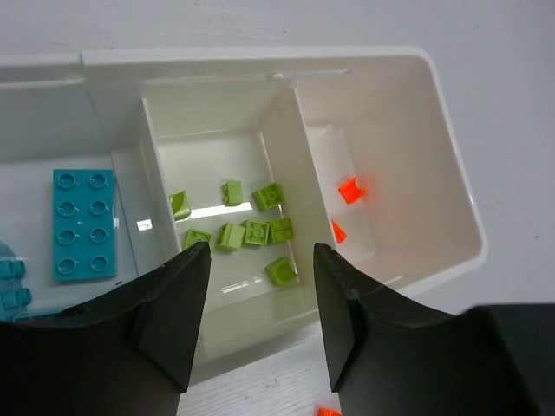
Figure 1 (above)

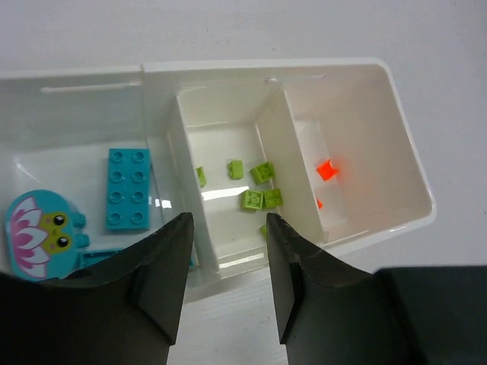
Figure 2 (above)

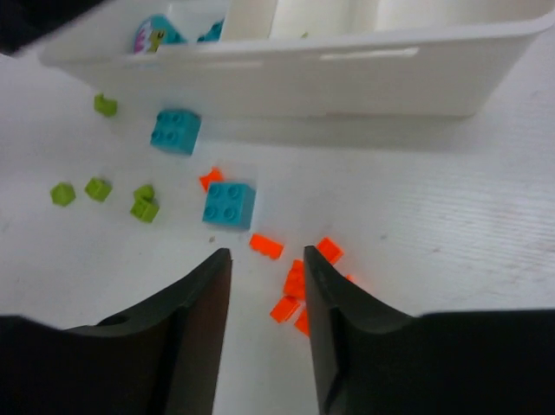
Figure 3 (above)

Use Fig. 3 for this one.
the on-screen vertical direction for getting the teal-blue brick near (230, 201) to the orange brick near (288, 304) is down
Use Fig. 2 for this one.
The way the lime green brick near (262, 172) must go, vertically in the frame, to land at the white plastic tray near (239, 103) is up.
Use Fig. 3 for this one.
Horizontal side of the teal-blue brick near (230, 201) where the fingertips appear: right
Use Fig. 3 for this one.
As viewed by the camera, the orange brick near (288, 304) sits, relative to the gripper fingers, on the right.
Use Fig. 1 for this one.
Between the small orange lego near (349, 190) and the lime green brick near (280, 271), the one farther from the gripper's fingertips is the small orange lego.
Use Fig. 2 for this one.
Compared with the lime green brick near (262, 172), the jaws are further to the left in the image.
